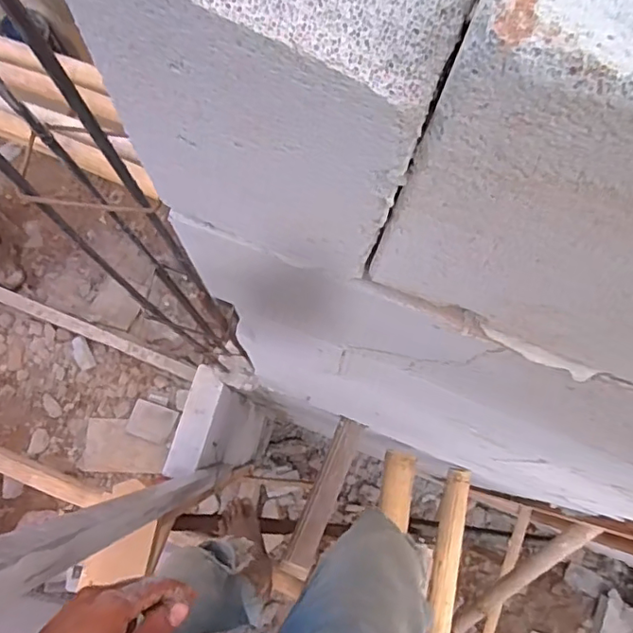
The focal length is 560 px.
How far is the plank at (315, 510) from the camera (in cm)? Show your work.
Edge pixels: (356, 424), (290, 574)
Physical size ~ 35.2 cm
Size in pixels = sqrt((356 - 290)**2 + (574 - 424)**2) = 164 px
Distance from the camera = focal length * physical size / size in pixels = 560 * 35.2 / 164 = 120.2 cm
